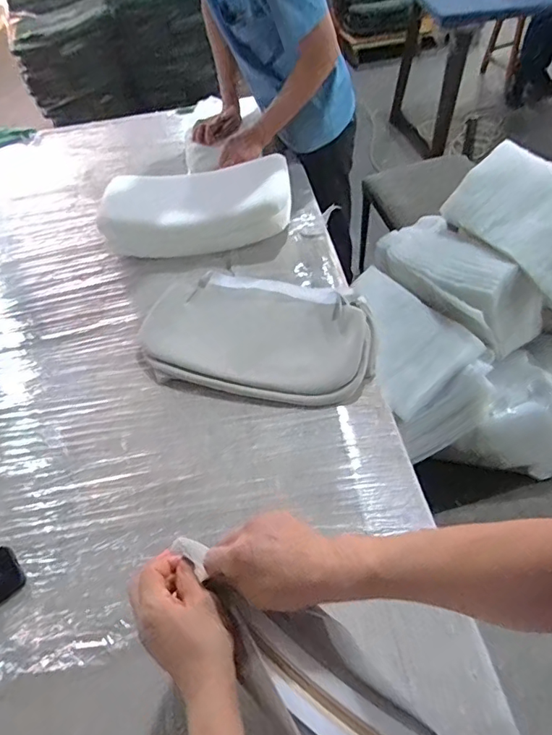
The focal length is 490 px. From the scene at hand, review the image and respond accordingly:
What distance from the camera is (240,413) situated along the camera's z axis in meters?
0.891

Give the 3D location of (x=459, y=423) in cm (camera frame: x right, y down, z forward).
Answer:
(51.1, 15.6, 132.9)

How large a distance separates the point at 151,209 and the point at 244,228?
21.4cm

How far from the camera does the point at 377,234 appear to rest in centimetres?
204.3

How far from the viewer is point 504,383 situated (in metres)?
1.292

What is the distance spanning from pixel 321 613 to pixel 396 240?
1.356m

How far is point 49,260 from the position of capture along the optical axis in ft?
4.228

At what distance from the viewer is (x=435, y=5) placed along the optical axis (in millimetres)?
2354

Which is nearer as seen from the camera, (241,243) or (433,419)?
(241,243)

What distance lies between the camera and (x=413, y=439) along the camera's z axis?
134.3cm

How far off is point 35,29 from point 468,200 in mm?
1971

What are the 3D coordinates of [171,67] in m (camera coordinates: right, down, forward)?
(-0.437, -1.266, 2.229)

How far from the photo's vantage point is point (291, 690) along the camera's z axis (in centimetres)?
43.5

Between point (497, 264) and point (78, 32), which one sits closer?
point (497, 264)

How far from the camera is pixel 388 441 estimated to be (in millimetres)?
834

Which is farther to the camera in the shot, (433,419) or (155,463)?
(433,419)

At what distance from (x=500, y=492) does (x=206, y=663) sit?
1339mm

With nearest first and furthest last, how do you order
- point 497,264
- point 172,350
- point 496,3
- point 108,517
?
1. point 108,517
2. point 172,350
3. point 497,264
4. point 496,3

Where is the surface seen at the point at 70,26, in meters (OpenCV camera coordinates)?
(-0.822, -1.373, 2.166)

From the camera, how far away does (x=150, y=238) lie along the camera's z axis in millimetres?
1188

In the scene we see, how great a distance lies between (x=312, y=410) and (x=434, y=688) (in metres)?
0.463

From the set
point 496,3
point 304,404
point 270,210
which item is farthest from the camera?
point 496,3

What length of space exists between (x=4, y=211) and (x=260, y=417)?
1.100 metres
